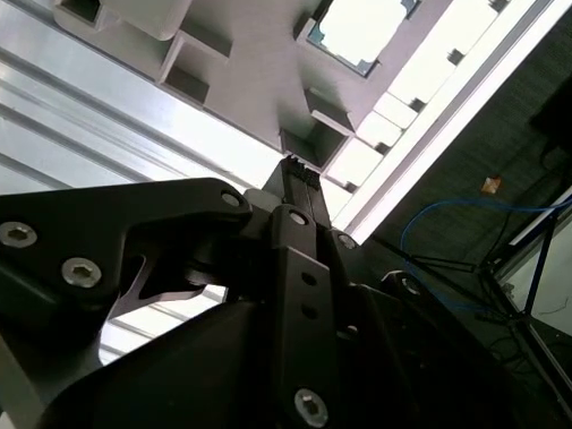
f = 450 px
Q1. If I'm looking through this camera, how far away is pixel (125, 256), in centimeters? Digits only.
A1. 9.2

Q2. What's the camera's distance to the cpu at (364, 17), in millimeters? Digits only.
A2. 277

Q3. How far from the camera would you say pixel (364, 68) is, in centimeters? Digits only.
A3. 29.6

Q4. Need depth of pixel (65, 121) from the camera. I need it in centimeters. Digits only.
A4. 32.1

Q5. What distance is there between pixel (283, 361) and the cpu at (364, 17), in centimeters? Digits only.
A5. 25.5

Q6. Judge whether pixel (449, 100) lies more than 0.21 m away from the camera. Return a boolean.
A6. True

